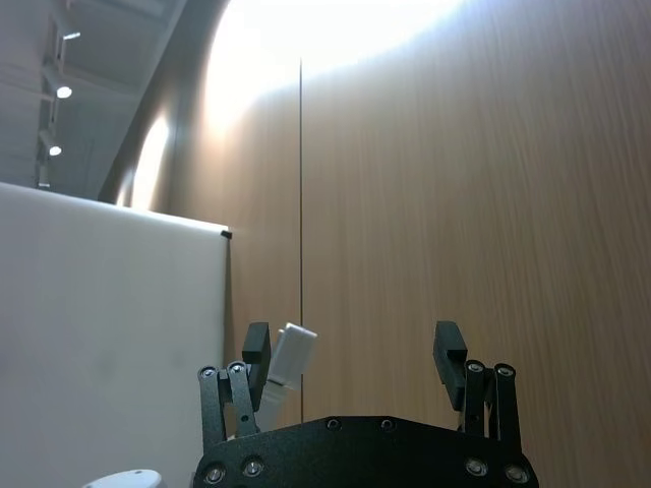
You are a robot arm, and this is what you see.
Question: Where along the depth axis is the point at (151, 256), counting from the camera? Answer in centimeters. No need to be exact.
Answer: 91

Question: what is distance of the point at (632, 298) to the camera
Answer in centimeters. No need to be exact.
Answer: 33

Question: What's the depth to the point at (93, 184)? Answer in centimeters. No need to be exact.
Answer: 410

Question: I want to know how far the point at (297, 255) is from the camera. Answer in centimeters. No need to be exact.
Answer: 76

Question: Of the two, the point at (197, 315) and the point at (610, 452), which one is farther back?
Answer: point at (197, 315)

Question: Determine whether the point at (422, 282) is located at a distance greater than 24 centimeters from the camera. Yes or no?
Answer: yes

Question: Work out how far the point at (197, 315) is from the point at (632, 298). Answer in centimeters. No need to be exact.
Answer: 84

